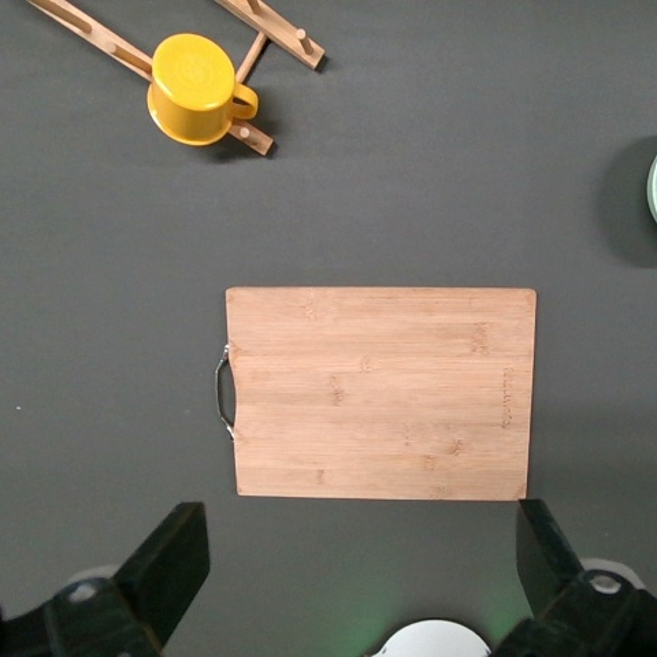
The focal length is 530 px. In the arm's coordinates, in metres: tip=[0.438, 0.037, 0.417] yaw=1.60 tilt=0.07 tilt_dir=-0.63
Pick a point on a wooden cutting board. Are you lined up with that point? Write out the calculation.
Wooden cutting board: pixel (379, 390)
Spot straight below the gripper: (404, 337)
Error right in the picture ≈ -0.028 m
Error up in the picture ≈ -0.059 m
Picture right, in the arm's axes = (cos(yaw), sin(yaw)) = (cos(1.60), sin(1.60)) = (-0.029, 1.000)
Picture up, in the arm's axes = (-sin(yaw), cos(yaw)) = (-1.000, -0.029)
Move = error right × picture right + error up × picture up = -0.028 × (-0.029, 1.000) + (-0.059) × (-1.000, -0.029) = (0.060, -0.026) m
Target = tip + move = (0.438, 0.037) + (0.060, -0.026) = (0.498, 0.011) m
Length of the move = √(0.060² + (-0.026)²) = 0.065 m
Lined up (within 0.02 m)? 0.065 ≥ 0.02, so no
